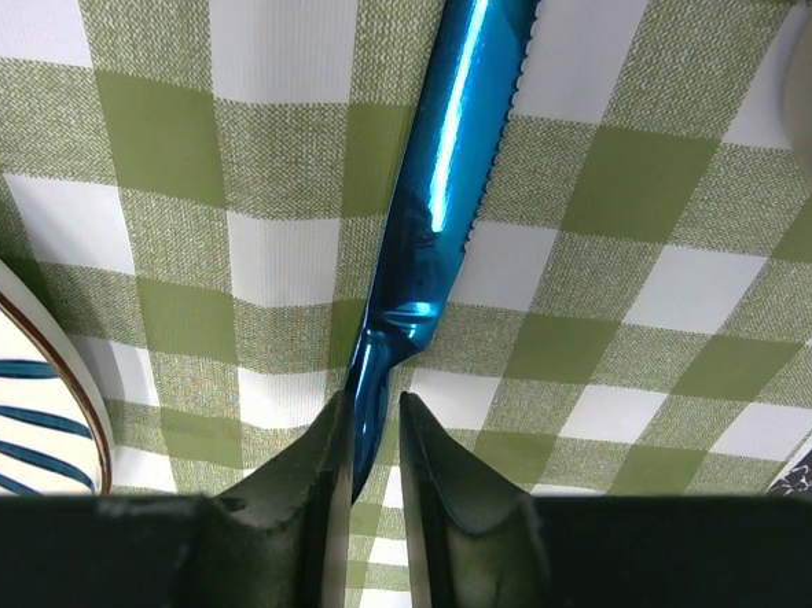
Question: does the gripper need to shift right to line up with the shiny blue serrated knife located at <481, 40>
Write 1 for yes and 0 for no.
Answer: 1

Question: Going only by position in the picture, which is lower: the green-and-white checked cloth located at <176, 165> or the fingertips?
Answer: The fingertips.

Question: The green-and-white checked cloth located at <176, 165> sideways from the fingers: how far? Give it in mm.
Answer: Left: 41 millimeters.

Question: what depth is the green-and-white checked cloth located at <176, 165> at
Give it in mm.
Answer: About 112 millimeters.

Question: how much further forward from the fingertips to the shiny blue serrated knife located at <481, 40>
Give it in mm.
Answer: About 19 millimeters.

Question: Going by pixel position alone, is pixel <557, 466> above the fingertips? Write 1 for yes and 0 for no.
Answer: 0.

